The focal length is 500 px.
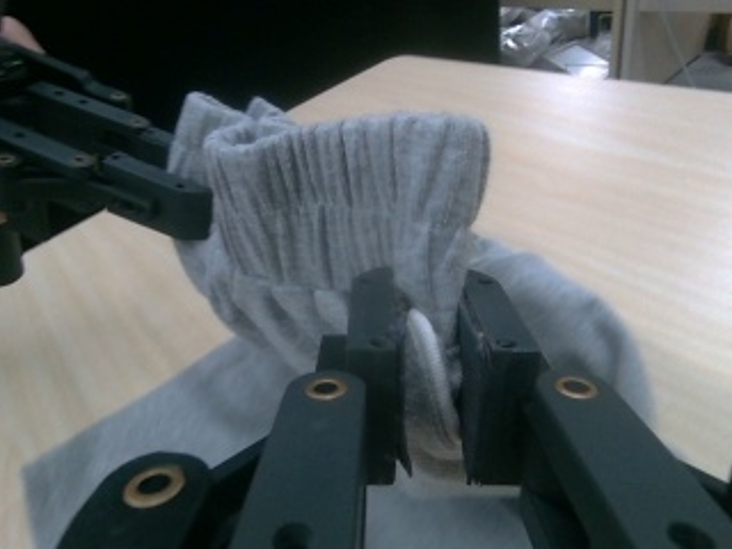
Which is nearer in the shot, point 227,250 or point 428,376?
point 428,376

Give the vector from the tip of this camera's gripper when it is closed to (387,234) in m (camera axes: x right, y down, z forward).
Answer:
(-0.005, -0.017, 0.014)

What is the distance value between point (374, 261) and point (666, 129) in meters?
0.34

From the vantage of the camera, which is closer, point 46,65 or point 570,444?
point 570,444

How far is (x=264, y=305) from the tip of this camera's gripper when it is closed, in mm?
73

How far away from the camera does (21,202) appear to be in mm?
172

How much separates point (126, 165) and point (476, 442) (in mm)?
159

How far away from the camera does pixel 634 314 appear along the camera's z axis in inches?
9.76

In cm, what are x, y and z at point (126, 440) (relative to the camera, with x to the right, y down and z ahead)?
(-12.5, 8.7, 26.2)

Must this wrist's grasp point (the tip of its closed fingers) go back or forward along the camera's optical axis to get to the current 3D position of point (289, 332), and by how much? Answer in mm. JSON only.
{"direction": "forward", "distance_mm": 54}

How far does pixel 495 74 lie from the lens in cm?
51.1

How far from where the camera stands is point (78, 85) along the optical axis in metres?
0.21

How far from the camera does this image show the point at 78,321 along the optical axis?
35.1 cm

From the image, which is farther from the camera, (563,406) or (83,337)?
(83,337)

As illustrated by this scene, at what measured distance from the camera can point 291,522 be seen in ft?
0.15

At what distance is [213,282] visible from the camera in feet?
0.60

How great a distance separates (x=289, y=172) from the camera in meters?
0.14

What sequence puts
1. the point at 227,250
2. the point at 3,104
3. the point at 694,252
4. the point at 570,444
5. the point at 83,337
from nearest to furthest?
the point at 570,444 < the point at 227,250 < the point at 3,104 < the point at 694,252 < the point at 83,337

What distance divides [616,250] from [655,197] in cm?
5.9

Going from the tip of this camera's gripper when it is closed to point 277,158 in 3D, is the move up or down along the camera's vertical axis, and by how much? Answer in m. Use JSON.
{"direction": "up", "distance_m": 0.040}

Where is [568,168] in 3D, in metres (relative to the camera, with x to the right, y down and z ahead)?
(0.147, -0.077, 0.357)

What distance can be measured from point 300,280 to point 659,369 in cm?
17.1

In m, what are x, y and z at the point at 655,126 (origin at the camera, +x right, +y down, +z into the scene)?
(0.220, -0.112, 0.372)

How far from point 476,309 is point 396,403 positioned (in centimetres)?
2.3

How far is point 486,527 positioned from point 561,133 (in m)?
0.31

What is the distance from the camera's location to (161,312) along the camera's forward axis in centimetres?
33.7

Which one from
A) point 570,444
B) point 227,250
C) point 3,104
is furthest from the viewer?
point 3,104
